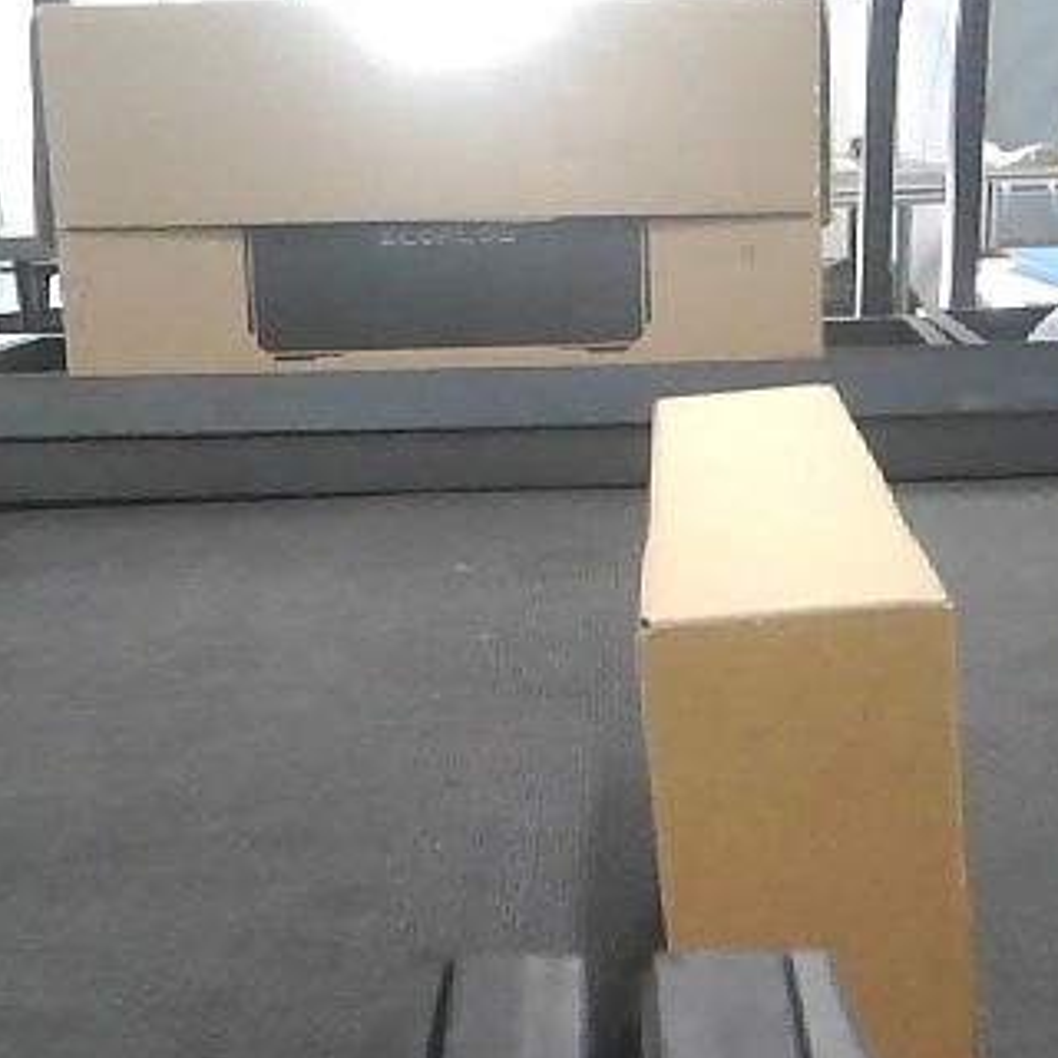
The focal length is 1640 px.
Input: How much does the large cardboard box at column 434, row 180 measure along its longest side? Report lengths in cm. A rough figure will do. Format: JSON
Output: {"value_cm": 47}
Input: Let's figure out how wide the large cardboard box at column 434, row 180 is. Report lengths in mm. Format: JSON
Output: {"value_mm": 191}
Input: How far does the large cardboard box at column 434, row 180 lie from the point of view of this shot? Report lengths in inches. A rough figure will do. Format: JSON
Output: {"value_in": 39}
